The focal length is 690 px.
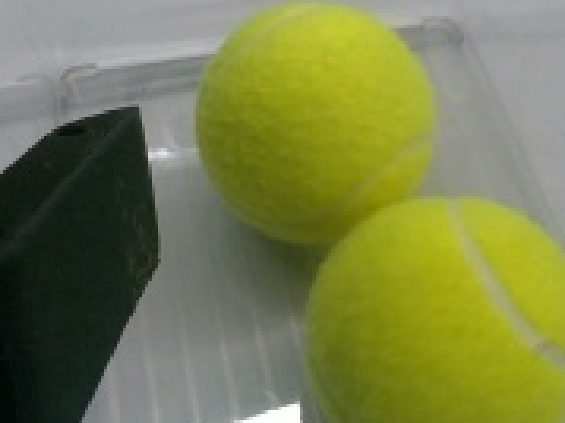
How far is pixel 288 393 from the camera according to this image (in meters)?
0.19

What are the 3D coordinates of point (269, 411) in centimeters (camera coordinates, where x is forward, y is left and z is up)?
(18.4, 0.3, -5.3)

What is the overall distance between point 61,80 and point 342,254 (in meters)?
0.14

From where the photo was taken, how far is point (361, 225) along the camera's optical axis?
0.16 m

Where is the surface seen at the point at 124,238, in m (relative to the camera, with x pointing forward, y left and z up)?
(0.097, 0.021, -0.004)

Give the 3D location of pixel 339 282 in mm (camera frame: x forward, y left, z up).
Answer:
(155, -13, -16)

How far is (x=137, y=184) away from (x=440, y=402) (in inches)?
3.15

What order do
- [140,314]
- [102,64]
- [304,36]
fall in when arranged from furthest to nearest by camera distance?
[102,64] > [140,314] > [304,36]

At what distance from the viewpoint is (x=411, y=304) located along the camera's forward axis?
143mm

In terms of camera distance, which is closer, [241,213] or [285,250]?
[241,213]

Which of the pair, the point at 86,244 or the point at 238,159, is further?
the point at 238,159

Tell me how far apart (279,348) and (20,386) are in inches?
4.78

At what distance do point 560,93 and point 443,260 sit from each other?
0.12 metres

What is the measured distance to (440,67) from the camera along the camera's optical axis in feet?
0.82

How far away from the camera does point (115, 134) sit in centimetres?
9.4

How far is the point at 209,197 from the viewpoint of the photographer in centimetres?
22.1

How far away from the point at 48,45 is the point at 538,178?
17.1cm

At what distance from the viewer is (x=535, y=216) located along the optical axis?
0.21m

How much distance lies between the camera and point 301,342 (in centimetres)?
19.4

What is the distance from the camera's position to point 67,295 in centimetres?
8.2

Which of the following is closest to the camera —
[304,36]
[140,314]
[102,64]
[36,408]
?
[36,408]

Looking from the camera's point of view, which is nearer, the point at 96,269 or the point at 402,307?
the point at 96,269
